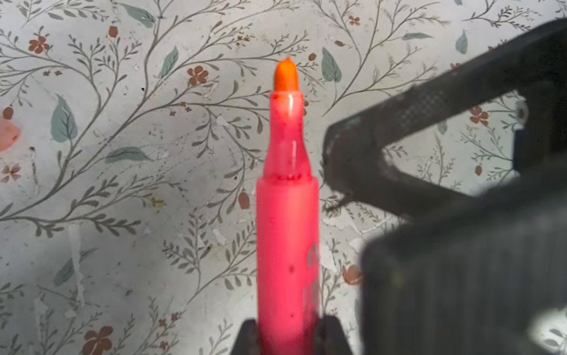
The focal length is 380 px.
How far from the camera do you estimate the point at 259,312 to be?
0.093m

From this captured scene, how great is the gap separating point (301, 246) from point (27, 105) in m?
0.228

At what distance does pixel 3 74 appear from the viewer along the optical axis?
0.239 m

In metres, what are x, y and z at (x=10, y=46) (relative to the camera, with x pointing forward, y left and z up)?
(0.246, 0.182, 0.083)

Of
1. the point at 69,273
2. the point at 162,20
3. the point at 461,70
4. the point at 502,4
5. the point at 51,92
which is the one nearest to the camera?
the point at 461,70

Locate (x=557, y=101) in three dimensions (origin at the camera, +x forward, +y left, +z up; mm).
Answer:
(100, -74, 20)

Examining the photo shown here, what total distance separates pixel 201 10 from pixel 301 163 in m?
0.249

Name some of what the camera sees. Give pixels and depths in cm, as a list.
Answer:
- uncapped pink pen (288, 241): 8.8 cm

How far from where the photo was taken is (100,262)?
217 millimetres

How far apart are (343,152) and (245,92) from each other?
0.190 metres

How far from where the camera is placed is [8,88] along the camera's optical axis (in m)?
0.237

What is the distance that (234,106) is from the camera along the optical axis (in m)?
0.270

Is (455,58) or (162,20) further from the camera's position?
(455,58)

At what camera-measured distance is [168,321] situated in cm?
21.5

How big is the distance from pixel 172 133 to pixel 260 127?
0.060 meters

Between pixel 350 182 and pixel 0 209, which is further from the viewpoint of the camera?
pixel 0 209

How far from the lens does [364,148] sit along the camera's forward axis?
3.91 inches

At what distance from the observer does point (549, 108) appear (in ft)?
0.330
